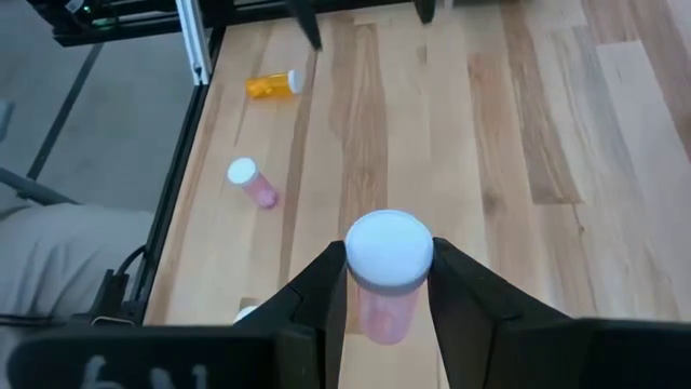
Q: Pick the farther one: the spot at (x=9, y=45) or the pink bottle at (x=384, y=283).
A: the spot at (x=9, y=45)
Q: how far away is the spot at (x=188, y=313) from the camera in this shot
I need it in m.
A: approx. 0.327m
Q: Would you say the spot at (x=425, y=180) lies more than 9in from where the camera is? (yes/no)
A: yes
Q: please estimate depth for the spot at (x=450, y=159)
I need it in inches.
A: approx. 13.6in
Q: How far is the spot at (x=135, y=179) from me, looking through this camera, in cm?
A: approx. 148.3cm
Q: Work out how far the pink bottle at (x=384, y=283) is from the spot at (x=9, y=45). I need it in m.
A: approx. 3.060m
